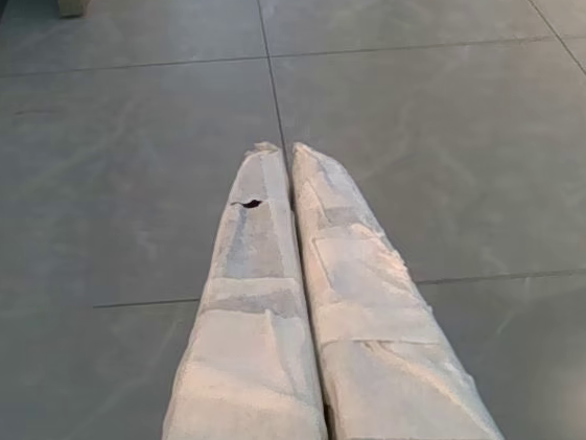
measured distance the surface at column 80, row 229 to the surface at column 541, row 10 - 112 cm
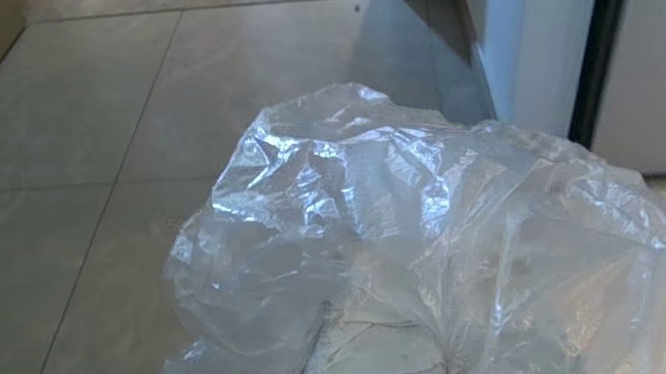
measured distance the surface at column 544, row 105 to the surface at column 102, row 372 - 76 cm
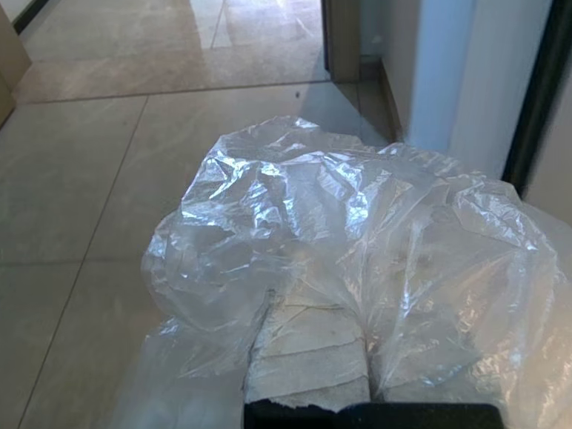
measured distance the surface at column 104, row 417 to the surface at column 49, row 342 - 20 cm
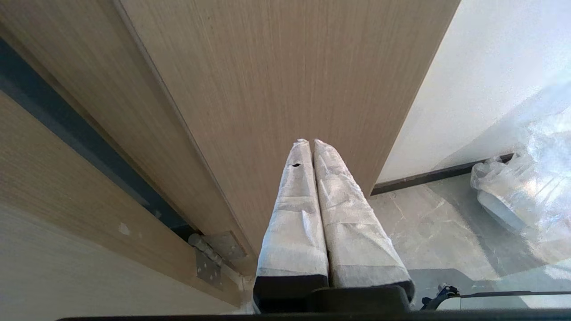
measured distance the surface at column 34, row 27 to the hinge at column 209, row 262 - 43 cm
